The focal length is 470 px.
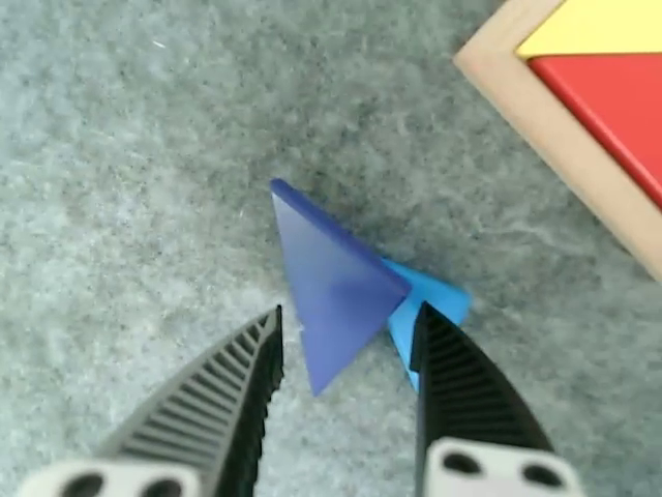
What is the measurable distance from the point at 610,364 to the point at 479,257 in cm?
5.2

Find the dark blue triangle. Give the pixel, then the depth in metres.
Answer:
(336, 281), 0.133 metres

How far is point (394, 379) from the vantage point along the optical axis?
15.2 cm

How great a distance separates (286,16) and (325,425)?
12.8 centimetres

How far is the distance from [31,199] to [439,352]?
5.40 inches

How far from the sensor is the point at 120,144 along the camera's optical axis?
14.6 centimetres

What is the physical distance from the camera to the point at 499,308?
0.143m

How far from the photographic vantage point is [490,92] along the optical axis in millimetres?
131

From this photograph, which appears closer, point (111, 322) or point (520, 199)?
point (520, 199)

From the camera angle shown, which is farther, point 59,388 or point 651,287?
point 59,388

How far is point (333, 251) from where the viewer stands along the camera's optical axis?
0.131 meters

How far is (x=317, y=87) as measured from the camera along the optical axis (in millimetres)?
136

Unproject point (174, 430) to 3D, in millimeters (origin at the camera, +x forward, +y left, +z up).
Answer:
(82, 27, -32)

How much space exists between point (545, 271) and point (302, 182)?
0.254ft

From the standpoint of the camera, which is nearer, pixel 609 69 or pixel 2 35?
pixel 609 69

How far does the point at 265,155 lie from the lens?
5.59 inches

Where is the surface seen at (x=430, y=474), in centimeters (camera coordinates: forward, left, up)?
(7.1, -1.5, -3.4)

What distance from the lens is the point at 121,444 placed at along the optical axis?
0.258ft
